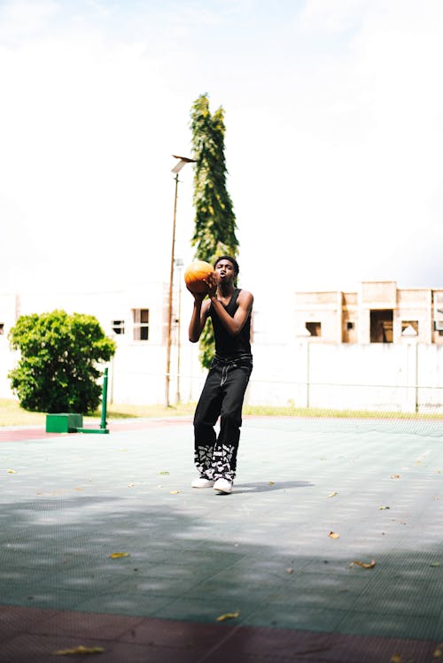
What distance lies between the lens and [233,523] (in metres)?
5.93

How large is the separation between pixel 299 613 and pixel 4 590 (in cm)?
143

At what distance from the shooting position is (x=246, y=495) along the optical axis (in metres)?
7.52

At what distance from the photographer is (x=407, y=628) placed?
3.38 meters

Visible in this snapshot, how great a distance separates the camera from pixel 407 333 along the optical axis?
2909cm

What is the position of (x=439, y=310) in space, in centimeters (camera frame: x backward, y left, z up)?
(-4791, -1286, 126)

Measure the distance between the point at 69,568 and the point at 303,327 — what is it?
47576mm

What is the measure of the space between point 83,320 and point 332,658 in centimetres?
1966

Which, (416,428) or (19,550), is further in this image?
(416,428)

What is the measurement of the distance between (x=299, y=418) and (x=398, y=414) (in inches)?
169

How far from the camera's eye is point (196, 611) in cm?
359

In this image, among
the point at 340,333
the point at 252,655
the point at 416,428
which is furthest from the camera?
the point at 340,333

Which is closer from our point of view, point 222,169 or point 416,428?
point 416,428

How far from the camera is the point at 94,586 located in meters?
3.99

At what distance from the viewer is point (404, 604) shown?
375 centimetres

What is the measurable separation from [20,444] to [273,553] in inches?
341

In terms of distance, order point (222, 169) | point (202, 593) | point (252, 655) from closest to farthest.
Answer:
point (252, 655), point (202, 593), point (222, 169)

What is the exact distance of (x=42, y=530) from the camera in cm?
549

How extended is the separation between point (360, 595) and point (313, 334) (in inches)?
1917

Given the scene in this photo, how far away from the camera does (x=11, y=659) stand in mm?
2953

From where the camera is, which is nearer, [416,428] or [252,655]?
[252,655]

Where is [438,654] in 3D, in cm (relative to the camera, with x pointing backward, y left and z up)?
(-301, -81, -120)

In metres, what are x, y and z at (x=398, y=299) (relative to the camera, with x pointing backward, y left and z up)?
(-49.12, -10.72, 1.93)
